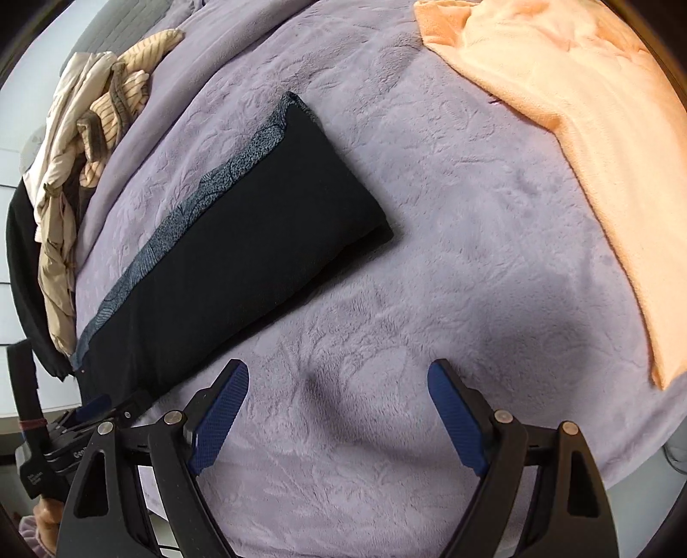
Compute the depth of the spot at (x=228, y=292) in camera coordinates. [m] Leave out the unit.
0.167
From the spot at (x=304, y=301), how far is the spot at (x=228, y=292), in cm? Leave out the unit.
5.4
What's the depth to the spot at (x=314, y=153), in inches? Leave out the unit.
5.9
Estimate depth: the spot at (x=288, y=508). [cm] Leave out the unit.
15.8
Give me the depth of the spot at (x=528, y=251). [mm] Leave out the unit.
107
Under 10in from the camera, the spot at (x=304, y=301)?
yes
